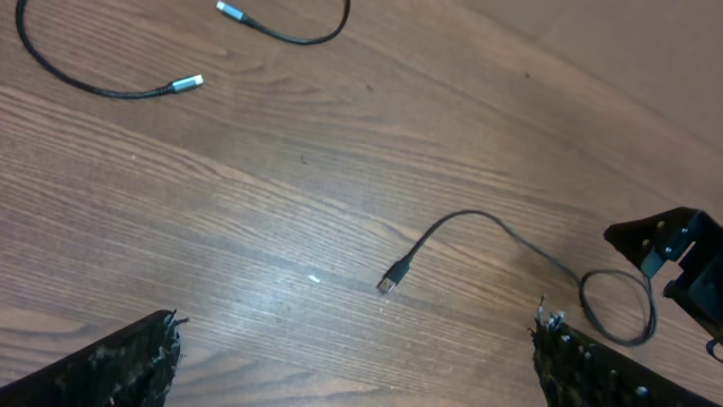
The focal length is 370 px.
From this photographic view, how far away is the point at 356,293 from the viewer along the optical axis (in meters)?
0.367

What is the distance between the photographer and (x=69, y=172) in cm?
30.4

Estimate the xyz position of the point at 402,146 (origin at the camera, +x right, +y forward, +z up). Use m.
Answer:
(0.049, 0.435, 0.067)

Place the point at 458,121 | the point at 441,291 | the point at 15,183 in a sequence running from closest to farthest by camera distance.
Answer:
the point at 15,183, the point at 441,291, the point at 458,121

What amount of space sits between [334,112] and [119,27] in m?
0.222

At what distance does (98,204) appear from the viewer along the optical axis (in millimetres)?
305

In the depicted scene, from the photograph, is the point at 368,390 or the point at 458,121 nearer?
the point at 368,390

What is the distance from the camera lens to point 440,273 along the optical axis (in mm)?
407

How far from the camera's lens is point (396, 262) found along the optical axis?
39.0 centimetres

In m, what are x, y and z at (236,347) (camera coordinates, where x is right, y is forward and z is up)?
(-0.107, 0.315, -0.123)

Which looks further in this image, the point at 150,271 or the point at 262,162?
the point at 262,162

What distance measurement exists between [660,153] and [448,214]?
475 millimetres

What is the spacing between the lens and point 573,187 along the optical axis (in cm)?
52.7

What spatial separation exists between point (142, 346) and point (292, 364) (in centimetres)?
27.3

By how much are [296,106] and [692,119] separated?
2.395 feet

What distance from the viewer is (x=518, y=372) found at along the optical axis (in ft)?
1.347

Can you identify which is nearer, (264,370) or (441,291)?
(264,370)

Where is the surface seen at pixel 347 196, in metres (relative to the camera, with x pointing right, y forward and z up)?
(-0.015, 0.391, 0.007)

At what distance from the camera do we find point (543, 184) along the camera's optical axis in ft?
1.660

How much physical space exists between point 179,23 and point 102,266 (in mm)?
250

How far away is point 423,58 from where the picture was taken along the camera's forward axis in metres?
0.486

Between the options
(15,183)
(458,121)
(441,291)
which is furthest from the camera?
(458,121)

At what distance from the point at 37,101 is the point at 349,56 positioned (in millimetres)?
306
